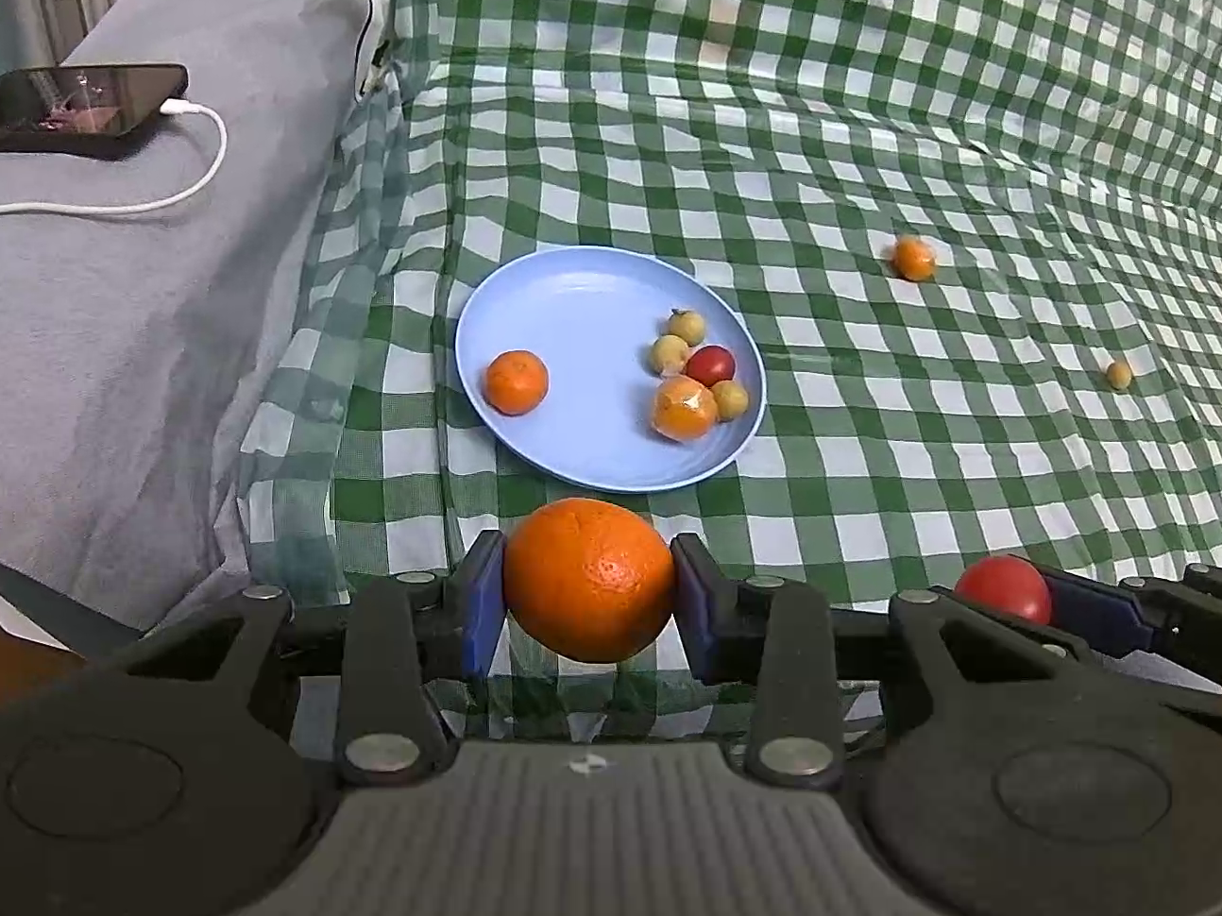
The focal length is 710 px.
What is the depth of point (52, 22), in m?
0.58
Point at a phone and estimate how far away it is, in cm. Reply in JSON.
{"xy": [66, 110], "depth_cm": 27.7}
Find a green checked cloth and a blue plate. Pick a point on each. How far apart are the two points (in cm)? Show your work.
Green checked cloth: pixel (897, 127), depth: about 73.1 cm
Blue plate: pixel (585, 306), depth: about 47.7 cm
Difference across the image: about 43.6 cm
Depth difference = 73.1 - 47.7 = 25.4 cm
Straight-line distance = sqrt(difference across the image^2 + depth difference^2) = sqrt(43.6^2 + 25.4^2) = 50.5 cm
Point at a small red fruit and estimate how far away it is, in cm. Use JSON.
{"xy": [710, 364], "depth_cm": 44.2}
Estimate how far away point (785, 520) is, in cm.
40.2
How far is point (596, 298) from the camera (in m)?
0.48
